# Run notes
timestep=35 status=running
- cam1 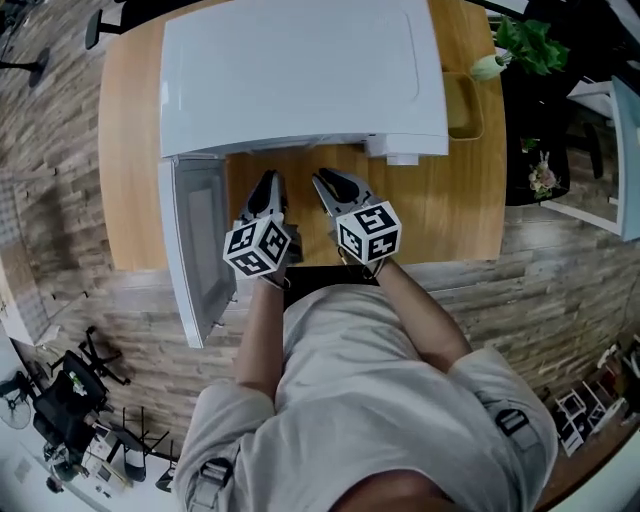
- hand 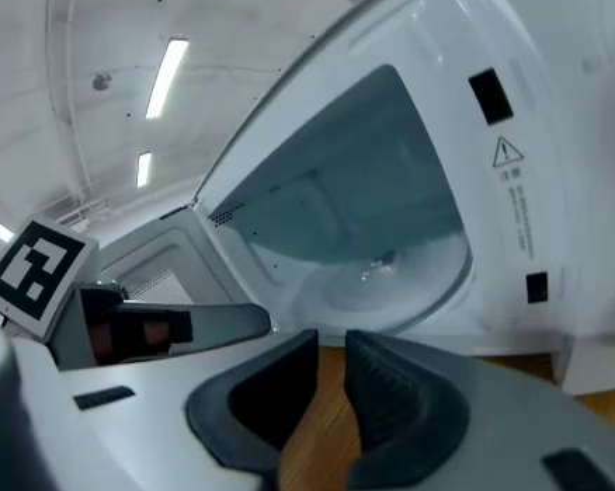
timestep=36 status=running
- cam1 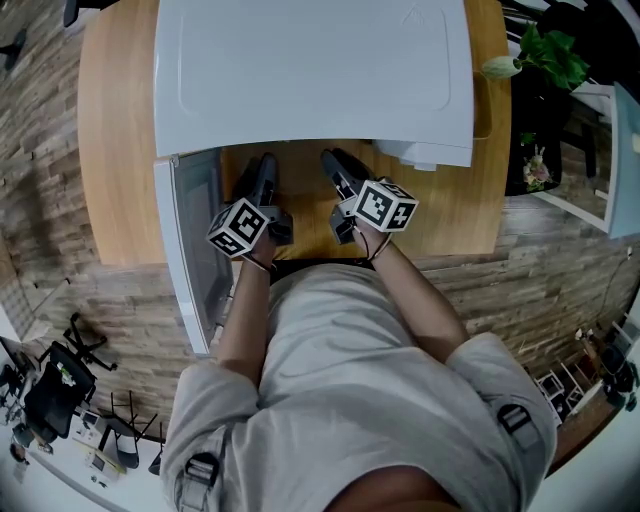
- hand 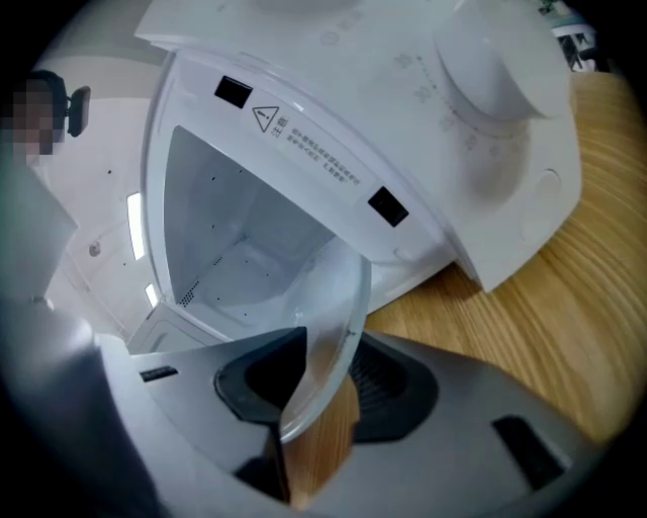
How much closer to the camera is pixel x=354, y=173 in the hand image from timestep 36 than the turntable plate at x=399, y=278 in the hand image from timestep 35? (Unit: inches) 6.8
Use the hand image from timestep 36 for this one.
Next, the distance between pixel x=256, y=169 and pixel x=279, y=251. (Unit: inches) 13.9
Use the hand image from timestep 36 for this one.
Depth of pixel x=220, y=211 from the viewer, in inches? 9.1
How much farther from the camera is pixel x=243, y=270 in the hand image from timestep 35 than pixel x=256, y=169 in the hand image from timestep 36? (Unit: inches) 8.9
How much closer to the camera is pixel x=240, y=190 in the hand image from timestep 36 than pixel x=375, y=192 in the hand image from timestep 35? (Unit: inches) 4.9
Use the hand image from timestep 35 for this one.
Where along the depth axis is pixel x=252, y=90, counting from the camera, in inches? 117.7
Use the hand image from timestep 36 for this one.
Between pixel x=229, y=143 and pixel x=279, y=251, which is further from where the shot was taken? pixel x=279, y=251
